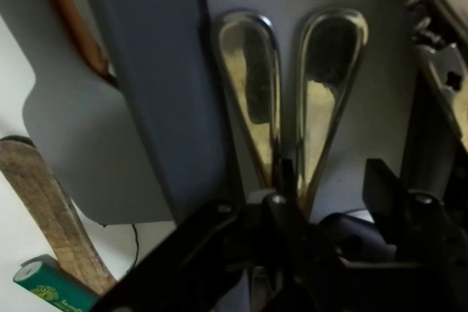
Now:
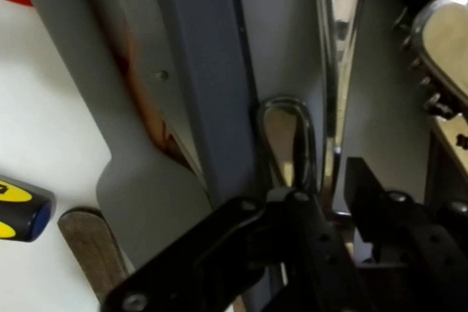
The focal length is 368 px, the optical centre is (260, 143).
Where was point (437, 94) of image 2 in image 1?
[427, 18]
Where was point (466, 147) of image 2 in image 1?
[457, 88]
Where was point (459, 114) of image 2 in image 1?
[452, 45]
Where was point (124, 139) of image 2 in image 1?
[47, 54]
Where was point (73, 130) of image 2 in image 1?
out of view
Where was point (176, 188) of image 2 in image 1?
[115, 119]
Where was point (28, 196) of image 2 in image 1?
out of view
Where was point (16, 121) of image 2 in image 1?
out of view
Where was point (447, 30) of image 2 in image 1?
out of view
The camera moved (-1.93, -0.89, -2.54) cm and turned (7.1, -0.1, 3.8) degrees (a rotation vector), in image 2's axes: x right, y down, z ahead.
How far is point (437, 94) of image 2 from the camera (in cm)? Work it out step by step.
Same point in image 1: (427, 18)
Lens distortion: small
Without the rotation = (427, 18) rotated by (-7.1, 0.1, -3.8) degrees = (415, 57)
Shift in y = 57 - 94 = -37 px
Pixels from centre = 57 - 143 = -86 px
Depth = (focal length * move down - pixels from centre * move ahead) / shift = (368 * (-0.89) - (-86) * (-2.54)) / (-37) = (-327.52 - 218.44) / (-37) = -545.96 / (-37) = 14.8 cm
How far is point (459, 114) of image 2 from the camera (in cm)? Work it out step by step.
Same point in image 1: (452, 45)
Lens distortion: small
Without the rotation = (452, 45) rotated by (-7.1, 0.1, -3.8) degrees = (442, 80)
Shift in y = 80 - 114 = -34 px
Pixels from centre = 80 - 143 = -63 px
Depth = (focal length * move down - pixels from centre * move ahead) / shift = (368 * (-0.89) - (-63) * (-2.54)) / (-34) = (-327.52 - 160.02) / (-34) = -487.54 / (-34) = 14.3 cm
